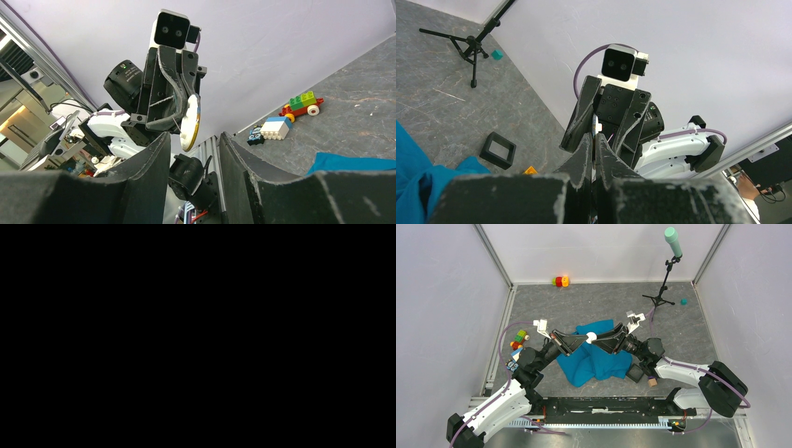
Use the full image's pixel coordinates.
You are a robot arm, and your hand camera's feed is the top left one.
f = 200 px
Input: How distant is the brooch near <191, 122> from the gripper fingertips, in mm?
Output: 12 mm.
